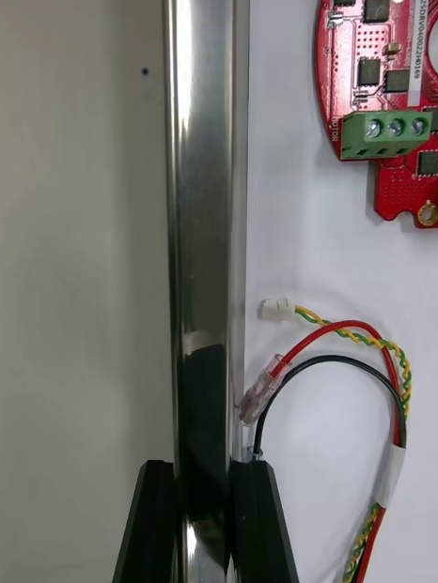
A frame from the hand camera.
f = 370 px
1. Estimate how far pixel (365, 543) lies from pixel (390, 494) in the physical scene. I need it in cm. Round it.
3 cm
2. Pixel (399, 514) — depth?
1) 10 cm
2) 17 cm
2)
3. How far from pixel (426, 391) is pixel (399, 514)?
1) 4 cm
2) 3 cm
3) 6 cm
3)
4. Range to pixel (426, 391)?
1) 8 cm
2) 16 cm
2)
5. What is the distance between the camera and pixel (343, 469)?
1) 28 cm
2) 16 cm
2)
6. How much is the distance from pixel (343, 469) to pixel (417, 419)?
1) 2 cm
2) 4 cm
2)
